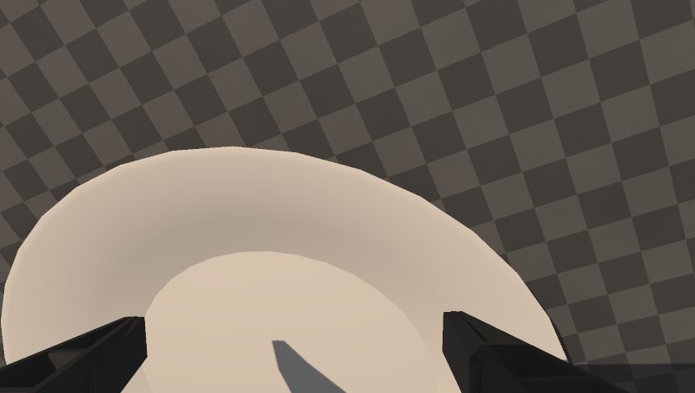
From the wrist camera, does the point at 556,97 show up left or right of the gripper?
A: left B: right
B
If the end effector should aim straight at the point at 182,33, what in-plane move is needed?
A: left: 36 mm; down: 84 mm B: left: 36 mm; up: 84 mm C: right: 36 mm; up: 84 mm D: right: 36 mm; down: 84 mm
B
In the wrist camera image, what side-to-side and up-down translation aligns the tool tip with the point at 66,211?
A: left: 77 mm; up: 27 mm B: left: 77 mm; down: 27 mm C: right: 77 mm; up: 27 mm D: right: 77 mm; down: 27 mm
A
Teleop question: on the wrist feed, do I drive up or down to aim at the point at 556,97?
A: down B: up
B
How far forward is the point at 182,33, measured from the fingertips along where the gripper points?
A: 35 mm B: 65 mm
A
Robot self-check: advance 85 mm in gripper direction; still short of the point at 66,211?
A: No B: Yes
A
